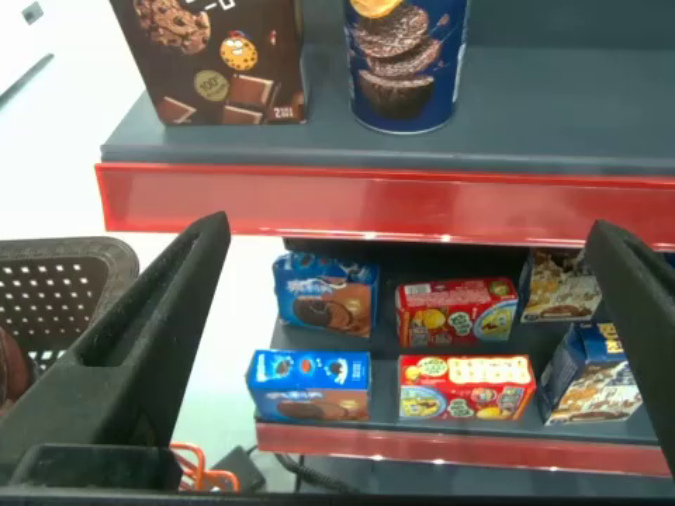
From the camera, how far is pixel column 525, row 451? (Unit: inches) Approximately 19.4 inches.
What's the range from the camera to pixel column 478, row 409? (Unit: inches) Approximately 18.8 inches.
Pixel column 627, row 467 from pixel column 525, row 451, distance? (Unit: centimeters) Approximately 11.8 centimeters.
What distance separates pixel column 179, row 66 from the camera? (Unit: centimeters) Approximately 21.8 centimeters.
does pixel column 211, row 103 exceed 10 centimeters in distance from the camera Yep.
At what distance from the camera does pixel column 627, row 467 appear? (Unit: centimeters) Approximately 48.4 centimeters.
